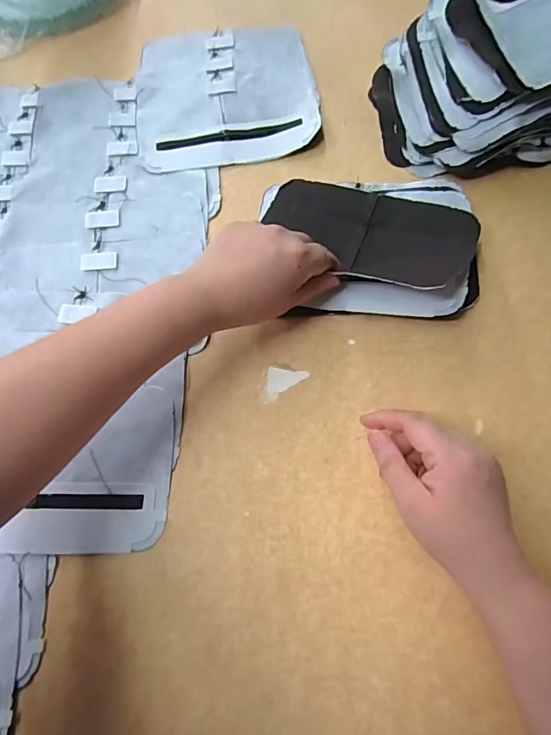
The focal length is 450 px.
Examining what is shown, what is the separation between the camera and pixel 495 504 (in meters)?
0.280

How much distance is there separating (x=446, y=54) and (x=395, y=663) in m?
0.499

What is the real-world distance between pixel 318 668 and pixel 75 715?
16.5 cm

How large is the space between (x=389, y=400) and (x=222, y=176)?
0.287m

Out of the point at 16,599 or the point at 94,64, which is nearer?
the point at 16,599

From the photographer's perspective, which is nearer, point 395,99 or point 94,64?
point 395,99

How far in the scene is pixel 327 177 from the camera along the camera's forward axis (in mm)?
459

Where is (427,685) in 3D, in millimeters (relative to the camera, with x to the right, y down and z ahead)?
(101, 211, 297)

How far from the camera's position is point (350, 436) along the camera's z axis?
0.361m

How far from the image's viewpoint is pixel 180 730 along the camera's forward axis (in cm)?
29.6

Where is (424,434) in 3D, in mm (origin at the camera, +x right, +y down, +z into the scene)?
(99, 45, 299)

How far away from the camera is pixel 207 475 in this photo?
355mm

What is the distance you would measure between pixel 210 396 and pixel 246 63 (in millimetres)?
403

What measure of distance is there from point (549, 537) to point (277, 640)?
20.8 centimetres

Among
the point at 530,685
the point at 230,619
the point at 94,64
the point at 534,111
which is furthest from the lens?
the point at 94,64

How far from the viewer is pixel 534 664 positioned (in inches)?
10.29

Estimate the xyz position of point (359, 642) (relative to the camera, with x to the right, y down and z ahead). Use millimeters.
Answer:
(58, 189, 310)

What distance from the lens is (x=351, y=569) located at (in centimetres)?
32.7

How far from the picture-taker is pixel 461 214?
40.3 cm

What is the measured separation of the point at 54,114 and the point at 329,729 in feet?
2.040

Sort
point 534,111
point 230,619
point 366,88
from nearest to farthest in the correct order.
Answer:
1. point 230,619
2. point 534,111
3. point 366,88

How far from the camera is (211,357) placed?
391mm

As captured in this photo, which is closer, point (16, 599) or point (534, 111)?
point (16, 599)
